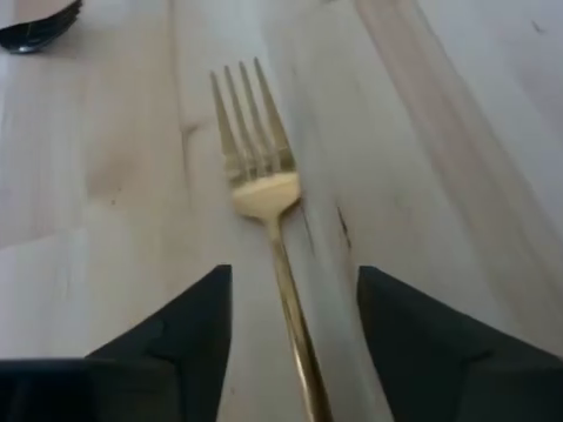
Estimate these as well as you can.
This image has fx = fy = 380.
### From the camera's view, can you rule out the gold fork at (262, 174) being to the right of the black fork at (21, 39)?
no

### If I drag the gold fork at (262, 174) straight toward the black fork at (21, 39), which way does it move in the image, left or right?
left

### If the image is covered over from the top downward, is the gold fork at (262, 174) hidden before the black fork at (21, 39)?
no

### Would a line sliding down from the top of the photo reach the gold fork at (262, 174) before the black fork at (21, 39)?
no

